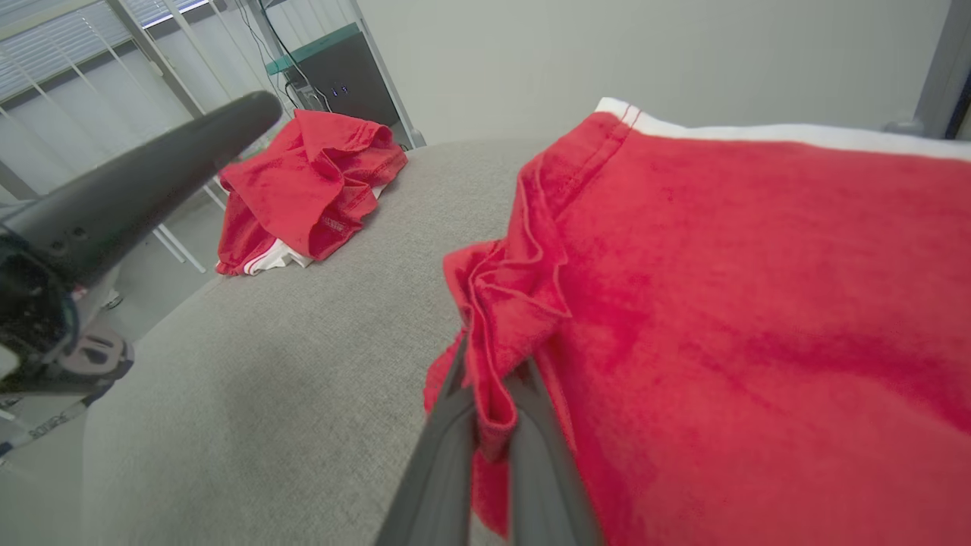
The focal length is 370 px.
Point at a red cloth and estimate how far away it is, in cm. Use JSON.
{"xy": [301, 196], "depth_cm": 32.4}
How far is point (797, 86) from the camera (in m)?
0.449
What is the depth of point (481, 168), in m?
0.348
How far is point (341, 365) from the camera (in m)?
0.200
